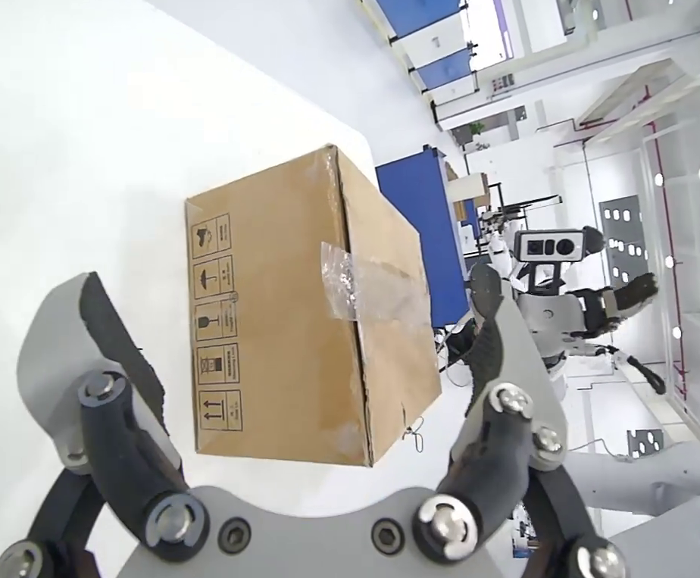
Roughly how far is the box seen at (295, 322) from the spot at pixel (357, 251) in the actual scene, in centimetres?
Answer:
That's roughly 7.4 centimetres.
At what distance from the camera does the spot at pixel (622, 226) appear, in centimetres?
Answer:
It's about 648.1 centimetres away.
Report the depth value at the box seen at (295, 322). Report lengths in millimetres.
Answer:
I'd estimate 282 millimetres.
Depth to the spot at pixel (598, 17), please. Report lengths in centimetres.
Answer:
The depth is 565.9 centimetres.
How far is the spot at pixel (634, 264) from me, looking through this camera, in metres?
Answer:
6.493 metres from the camera.
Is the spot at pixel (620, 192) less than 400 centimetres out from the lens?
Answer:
Nope
